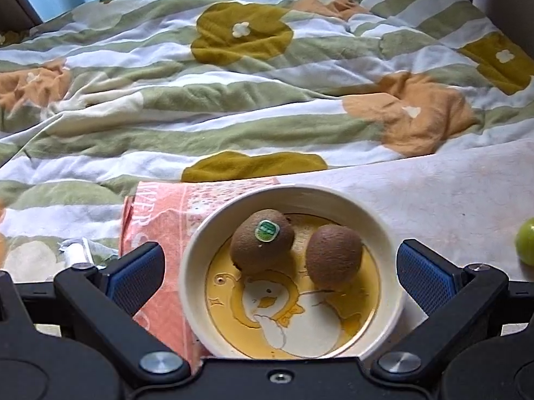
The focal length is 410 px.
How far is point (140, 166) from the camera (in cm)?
74.8
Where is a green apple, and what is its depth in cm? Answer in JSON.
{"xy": [529, 239], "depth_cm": 34.0}
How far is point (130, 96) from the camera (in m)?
0.839
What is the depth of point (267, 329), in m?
0.327
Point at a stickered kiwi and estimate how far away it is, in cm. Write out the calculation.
Pixel: (264, 237)
Edges: (233, 264), (287, 219)
Size in pixels = √((287 − 233)² + (264 − 219)²) = 70 px
True size ≈ 6.4 cm
Depth = focal length × true size / size in pixels = 410 × 6.4 / 70 = 37.5 cm
